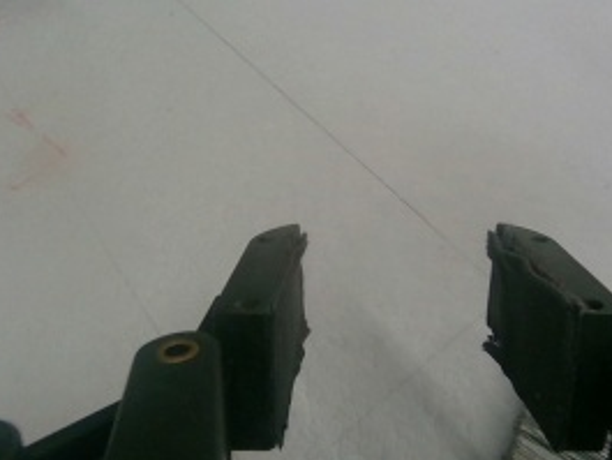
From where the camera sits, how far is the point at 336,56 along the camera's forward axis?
22.6 centimetres

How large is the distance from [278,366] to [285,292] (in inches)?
0.48

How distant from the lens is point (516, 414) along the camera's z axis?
0.134 m

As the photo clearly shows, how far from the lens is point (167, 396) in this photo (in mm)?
62

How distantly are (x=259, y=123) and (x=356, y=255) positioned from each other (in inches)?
2.92

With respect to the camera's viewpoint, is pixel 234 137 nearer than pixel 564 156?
No

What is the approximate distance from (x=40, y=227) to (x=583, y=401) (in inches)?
7.18

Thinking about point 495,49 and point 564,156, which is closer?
point 564,156

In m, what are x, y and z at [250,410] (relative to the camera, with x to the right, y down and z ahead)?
(-0.008, 0.027, 0.075)

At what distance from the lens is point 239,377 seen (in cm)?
7.4

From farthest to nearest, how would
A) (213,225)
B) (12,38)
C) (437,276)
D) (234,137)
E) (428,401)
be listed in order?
(12,38), (234,137), (213,225), (437,276), (428,401)

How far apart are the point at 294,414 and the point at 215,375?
0.083m

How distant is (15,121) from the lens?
22.2 cm

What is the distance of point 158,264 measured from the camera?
0.174 metres

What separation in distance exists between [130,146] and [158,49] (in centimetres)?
6.1

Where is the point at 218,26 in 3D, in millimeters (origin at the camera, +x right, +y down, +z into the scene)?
(-42, -98, 247)

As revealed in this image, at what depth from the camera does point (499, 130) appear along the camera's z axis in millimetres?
192

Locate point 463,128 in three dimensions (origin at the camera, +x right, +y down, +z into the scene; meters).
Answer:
(0.063, -0.040, 0.195)

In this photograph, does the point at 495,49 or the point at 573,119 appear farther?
the point at 495,49

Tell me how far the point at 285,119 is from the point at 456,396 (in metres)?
0.126

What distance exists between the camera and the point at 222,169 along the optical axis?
0.642 ft

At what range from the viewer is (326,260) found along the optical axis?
0.553 ft

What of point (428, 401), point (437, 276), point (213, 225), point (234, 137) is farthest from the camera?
point (234, 137)
